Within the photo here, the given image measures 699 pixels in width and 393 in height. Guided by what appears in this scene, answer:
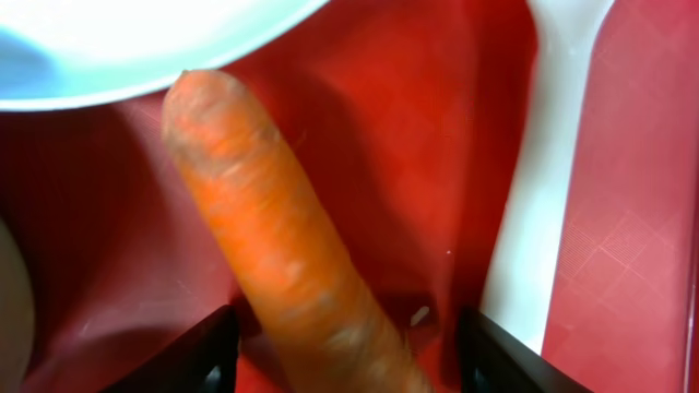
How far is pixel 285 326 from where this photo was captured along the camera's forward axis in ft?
0.25

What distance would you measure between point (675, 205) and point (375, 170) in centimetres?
8.6

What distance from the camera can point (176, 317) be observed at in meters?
0.10

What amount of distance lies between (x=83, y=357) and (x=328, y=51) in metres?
0.10

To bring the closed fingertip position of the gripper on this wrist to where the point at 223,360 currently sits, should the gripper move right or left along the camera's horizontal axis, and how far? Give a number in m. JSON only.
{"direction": "left", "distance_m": 0.029}

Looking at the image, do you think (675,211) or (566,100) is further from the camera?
(675,211)

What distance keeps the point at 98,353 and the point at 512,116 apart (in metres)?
0.13

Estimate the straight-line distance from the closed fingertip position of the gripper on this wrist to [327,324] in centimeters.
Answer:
2.1

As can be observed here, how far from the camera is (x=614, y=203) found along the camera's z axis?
0.10 metres

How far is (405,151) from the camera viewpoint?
8.9 cm

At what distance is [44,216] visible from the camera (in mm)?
86

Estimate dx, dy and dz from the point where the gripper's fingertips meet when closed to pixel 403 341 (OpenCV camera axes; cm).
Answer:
(1.6, 0.7, 0.6)

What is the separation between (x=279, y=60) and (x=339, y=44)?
0.048 feet

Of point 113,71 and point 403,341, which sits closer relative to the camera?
point 113,71

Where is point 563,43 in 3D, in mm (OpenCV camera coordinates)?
(47, -34, 77)

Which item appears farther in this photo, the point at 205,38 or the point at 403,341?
the point at 403,341

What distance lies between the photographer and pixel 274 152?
0.07 m

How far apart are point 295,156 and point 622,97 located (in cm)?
8.4

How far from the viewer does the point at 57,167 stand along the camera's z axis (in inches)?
3.28

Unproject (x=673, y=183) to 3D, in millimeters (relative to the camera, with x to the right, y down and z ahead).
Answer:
(89, -4, 97)

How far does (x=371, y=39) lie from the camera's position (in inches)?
3.26

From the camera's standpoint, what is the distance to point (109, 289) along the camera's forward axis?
9.2 cm

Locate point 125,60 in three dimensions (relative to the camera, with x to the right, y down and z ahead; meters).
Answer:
(-0.050, -0.031, 0.078)

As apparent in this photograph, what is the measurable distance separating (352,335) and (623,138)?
86mm
